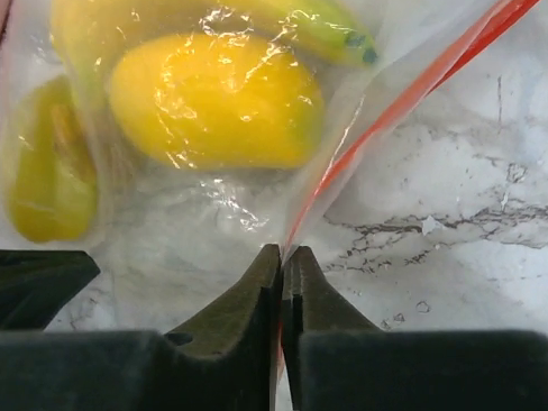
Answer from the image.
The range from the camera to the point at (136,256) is 26.7 centimeters.
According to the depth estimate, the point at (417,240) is 20.0 centimeters from the camera.
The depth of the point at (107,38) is 21.6 centimeters.
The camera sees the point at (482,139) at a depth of 19.2 centimeters.
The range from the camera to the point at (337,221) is 21.7 centimeters.
